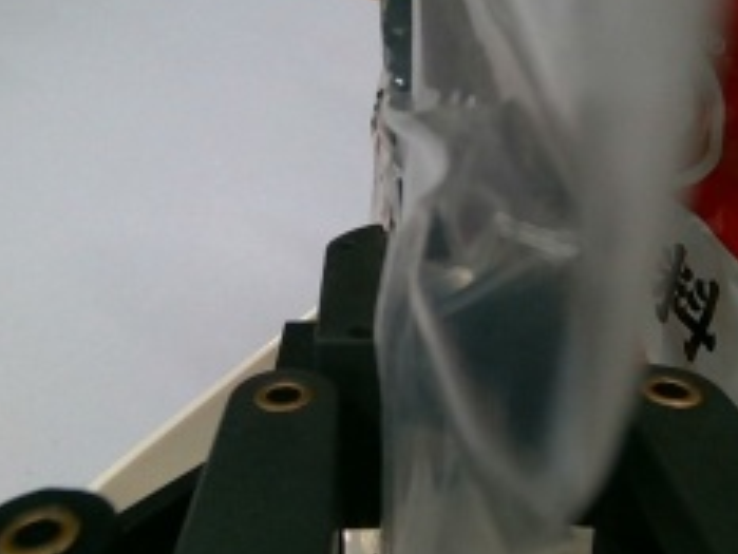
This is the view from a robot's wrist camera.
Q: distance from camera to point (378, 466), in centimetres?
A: Approximately 8.2 cm.
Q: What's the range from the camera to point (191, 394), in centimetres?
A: Somewhere near 29.0 cm.
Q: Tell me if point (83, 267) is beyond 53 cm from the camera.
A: nope
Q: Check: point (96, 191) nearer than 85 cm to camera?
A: yep
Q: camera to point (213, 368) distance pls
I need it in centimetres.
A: About 29.8 cm from the camera.
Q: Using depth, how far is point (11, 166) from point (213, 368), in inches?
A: Approximately 7.5 in.
